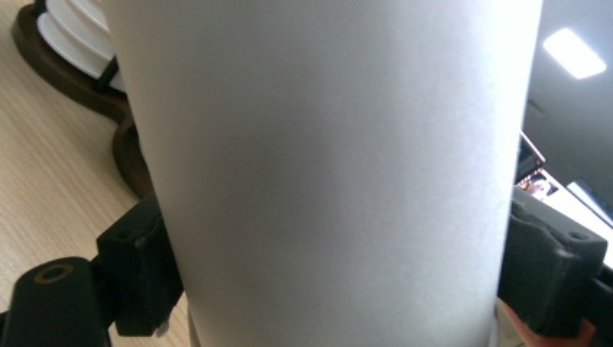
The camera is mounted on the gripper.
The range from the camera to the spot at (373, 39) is 4 cm.
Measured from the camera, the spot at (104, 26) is 18 cm away.
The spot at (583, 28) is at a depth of 279 cm.
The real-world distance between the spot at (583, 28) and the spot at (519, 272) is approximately 388 cm.
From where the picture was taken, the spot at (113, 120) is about 21 cm away.
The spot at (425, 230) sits 5 cm from the camera.
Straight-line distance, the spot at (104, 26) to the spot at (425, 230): 22 cm.
